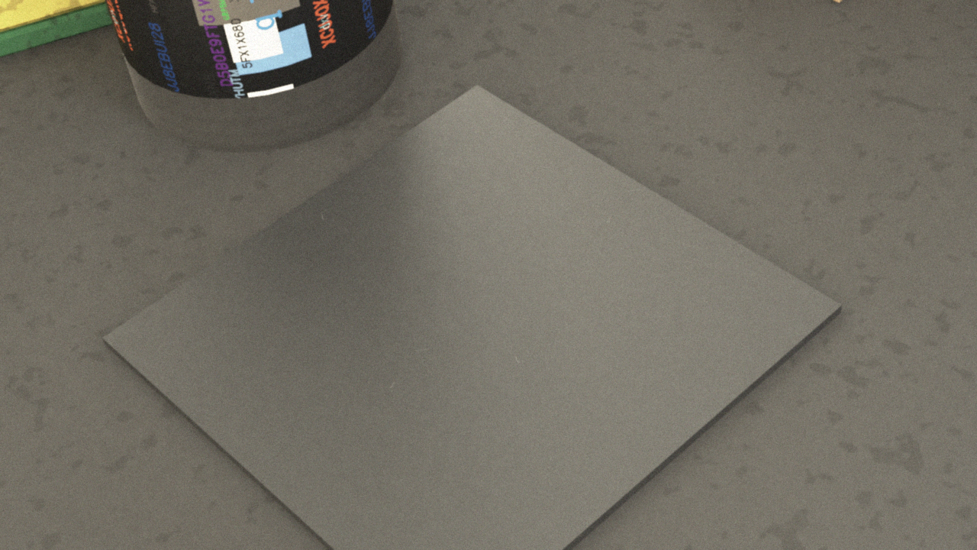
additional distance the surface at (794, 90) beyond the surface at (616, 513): 0.070 m.
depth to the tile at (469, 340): 0.290 m.
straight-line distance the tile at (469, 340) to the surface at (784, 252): 0.063 m.
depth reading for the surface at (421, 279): 0.302 m.
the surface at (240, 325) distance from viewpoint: 0.298 m.
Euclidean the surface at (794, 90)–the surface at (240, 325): 0.126 m.
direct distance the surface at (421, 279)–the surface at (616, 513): 0.065 m.
